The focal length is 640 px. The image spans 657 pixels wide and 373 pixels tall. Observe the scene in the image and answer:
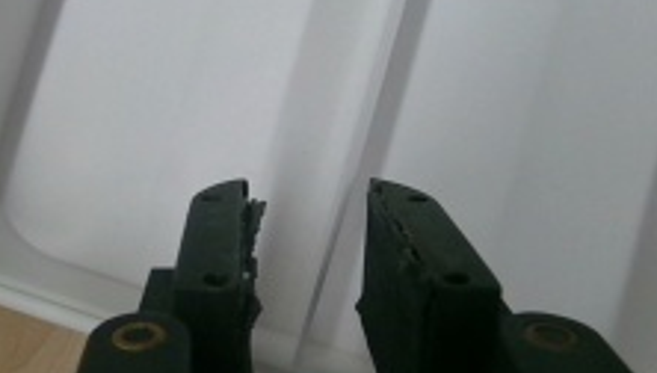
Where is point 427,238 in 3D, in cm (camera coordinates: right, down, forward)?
(1.3, 0.7, 8.6)

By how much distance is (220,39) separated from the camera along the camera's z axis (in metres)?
0.16

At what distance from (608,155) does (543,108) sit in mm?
19

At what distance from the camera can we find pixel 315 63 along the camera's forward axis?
0.534 ft

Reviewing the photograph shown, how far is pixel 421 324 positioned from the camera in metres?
0.08

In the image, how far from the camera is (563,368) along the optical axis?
0.07 metres

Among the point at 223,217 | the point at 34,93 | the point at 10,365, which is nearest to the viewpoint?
the point at 223,217

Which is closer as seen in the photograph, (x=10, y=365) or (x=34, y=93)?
(x=34, y=93)

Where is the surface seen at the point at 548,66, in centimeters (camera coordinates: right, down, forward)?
(5.4, -3.0, 16.9)

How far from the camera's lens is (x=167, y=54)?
0.525ft

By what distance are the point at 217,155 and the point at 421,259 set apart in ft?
0.29

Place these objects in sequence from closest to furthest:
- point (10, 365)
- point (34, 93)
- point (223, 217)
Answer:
1. point (223, 217)
2. point (34, 93)
3. point (10, 365)

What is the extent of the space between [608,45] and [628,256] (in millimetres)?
52

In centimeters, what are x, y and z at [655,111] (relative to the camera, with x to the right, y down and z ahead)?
(7.9, -1.8, 16.9)

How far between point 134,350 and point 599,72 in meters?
0.14

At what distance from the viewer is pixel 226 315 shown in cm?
7.3

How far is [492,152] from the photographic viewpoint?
16.4 centimetres

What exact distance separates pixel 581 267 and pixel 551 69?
0.05 meters

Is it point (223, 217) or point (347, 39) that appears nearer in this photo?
point (223, 217)

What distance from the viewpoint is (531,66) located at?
0.553ft

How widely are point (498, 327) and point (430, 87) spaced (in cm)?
9.9

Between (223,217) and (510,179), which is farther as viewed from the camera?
(510,179)

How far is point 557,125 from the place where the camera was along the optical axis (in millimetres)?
167
